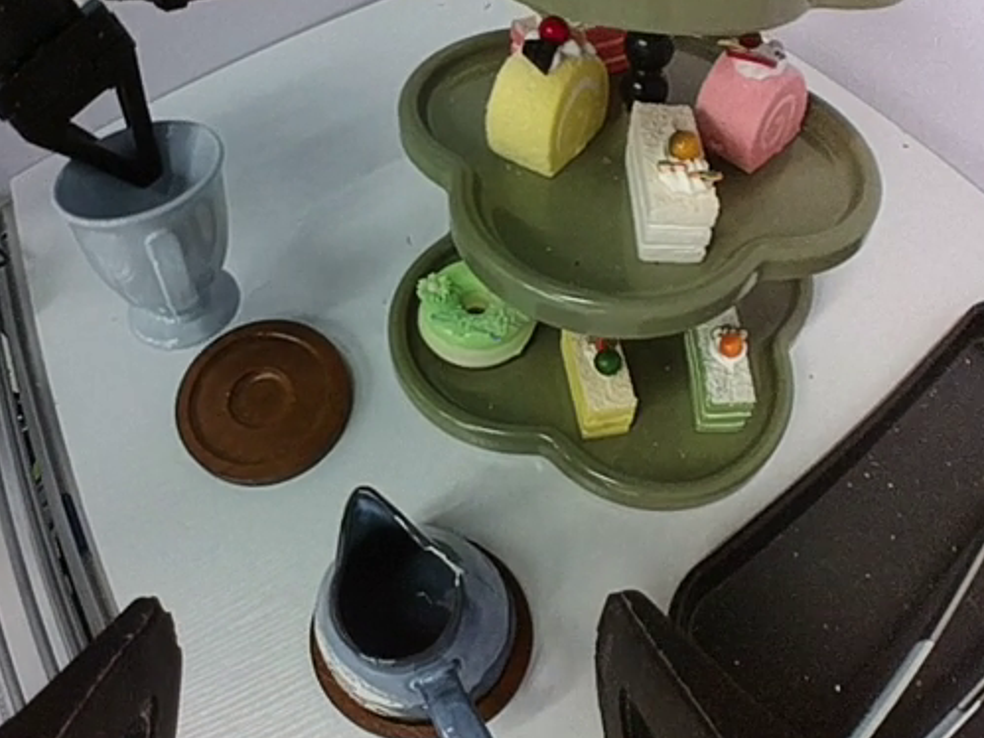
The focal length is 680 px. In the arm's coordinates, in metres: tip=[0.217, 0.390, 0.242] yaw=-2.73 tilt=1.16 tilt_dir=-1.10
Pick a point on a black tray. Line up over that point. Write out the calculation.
Black tray: pixel (803, 604)
Spot straight below the gripper: (449, 710)
Error right in the picture ≈ 0.182 m
Error up in the picture ≈ 0.033 m
Picture right, in the arm's axes = (cos(yaw), sin(yaw)) = (cos(-2.73), sin(-2.73)) = (-0.916, -0.400)
Picture up, in the arm's axes = (-sin(yaw), cos(yaw)) = (0.400, -0.916)
Move = error right × picture right + error up × picture up = 0.182 × (-0.916, -0.400) + 0.033 × (0.400, -0.916) = (-0.154, -0.103) m
Target = tip + move = (0.217, 0.390) + (-0.154, -0.103) = (0.063, 0.287) m
Distance to move = √((-0.154)² + (-0.103)²) = 0.185 m
Lined up before moving (within 0.02 m)? 0.185 ≥ 0.02, so no
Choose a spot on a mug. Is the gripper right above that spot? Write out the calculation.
Mug: pixel (154, 241)
Spot straight below the gripper: (449, 710)
Error right in the picture ≈ -0.117 m
Error up in the picture ≈ 0.185 m
Picture right, in the arm's axes = (cos(yaw), sin(yaw)) = (cos(-2.73), sin(-2.73)) = (-0.916, -0.400)
Picture up, in the arm's axes = (-sin(yaw), cos(yaw)) = (0.400, -0.916)
Move = error right × picture right + error up × picture up = -0.117 × (-0.916, -0.400) + 0.185 × (0.400, -0.916) = (0.181, -0.123) m
Target = tip + move = (0.217, 0.390) + (0.181, -0.123) = (0.398, 0.267) m
Distance to move = √(0.181² + (-0.123)²) = 0.219 m
Lined up (within 0.02 m)? 0.219 ≥ 0.02, so no
